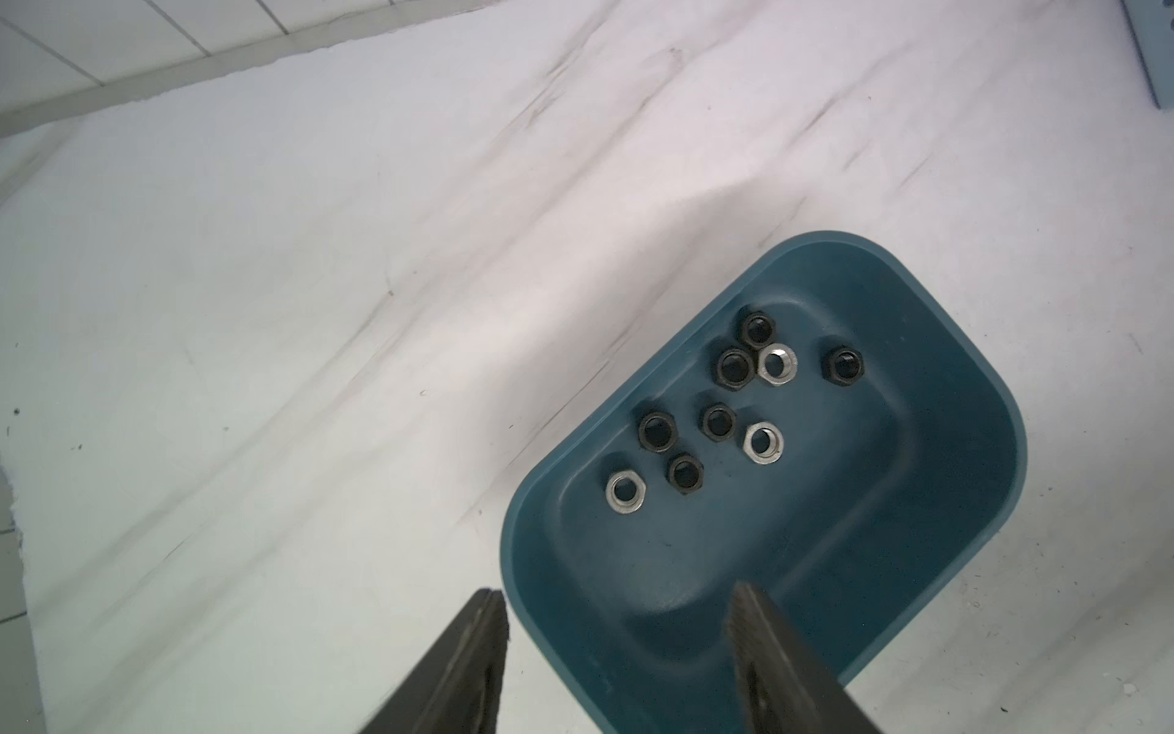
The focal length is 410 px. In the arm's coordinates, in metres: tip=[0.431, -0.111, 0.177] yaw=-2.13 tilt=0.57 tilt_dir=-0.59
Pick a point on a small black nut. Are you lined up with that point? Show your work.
Small black nut: pixel (735, 363)
Going straight down, the gripper lands at: (601, 484)
Error right in the image ≈ 0.082 m
Error up in the image ≈ 0.069 m
Image right, in the arm's axes = (cos(yaw), sin(yaw)) = (cos(-2.13), sin(-2.13)) = (-0.531, -0.848)
Image up, in the arm's axes = (-sin(yaw), cos(yaw)) = (0.848, -0.531)
Move = error right × image right + error up × image up = 0.082 × (-0.531, -0.848) + 0.069 × (0.848, -0.531) = (0.015, -0.106) m
Target = tip + move = (0.431, -0.111) + (0.015, -0.106) = (0.446, -0.217) m
Distance to move = √(0.015² + (-0.106)²) = 0.107 m
Lined up (within 0.02 m)? 0.107 ≥ 0.02, so no
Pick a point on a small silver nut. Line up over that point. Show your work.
Small silver nut: pixel (776, 358)
Going straight down, the gripper lands at: (601, 484)
Error right in the image ≈ 0.109 m
Error up in the image ≈ 0.073 m
Image right, in the arm's axes = (cos(yaw), sin(yaw)) = (cos(-2.13), sin(-2.13)) = (-0.531, -0.848)
Image up, in the arm's axes = (-sin(yaw), cos(yaw)) = (0.848, -0.531)
Move = error right × image right + error up × image up = 0.109 × (-0.531, -0.848) + 0.073 × (0.848, -0.531) = (0.004, -0.131) m
Target = tip + move = (0.431, -0.111) + (0.004, -0.131) = (0.435, -0.242) m
Distance to move = √(0.004² + (-0.131)²) = 0.131 m
Already lined up (within 0.02 m)? 0.131 ≥ 0.02, so no
